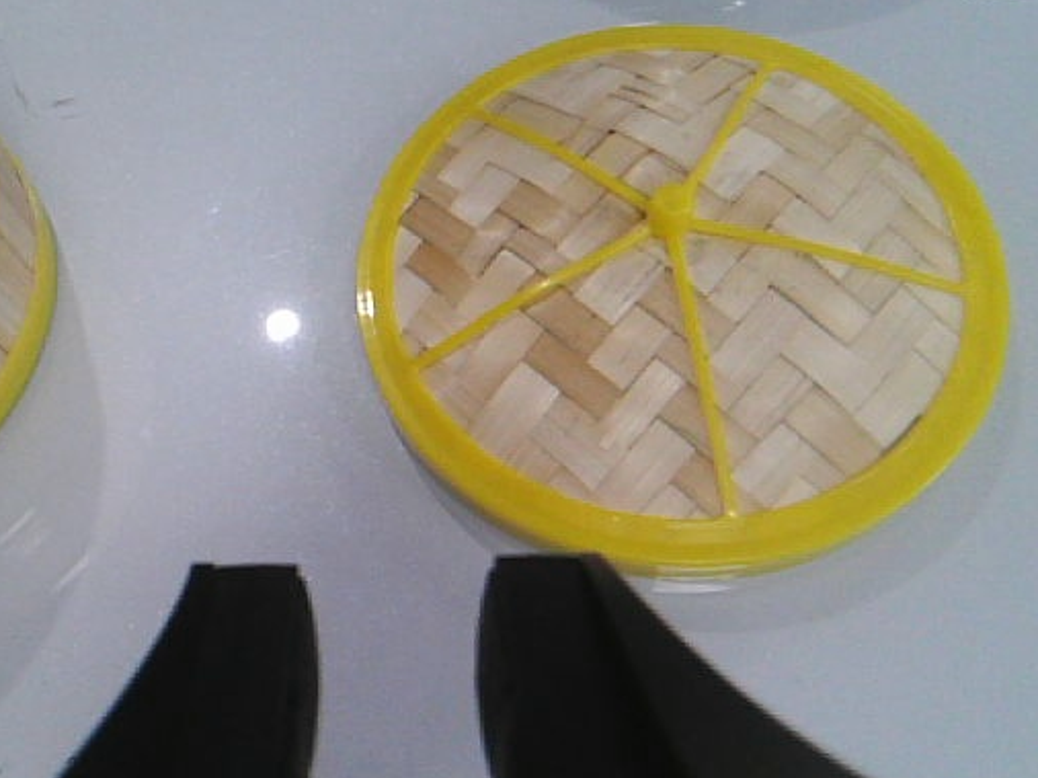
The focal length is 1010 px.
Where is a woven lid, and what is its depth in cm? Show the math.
Location: (684, 280)
Edges: (360, 298), (1006, 298)
Span in pixels = 1006 − 360 = 646 px
Real span ≈ 21.7 cm
Distance from the camera = focal length × real span ÷ span in pixels = 1010 × 21.7 ÷ 646 = 33.9 cm
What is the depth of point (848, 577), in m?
0.322
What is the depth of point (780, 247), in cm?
33.7
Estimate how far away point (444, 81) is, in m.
0.438
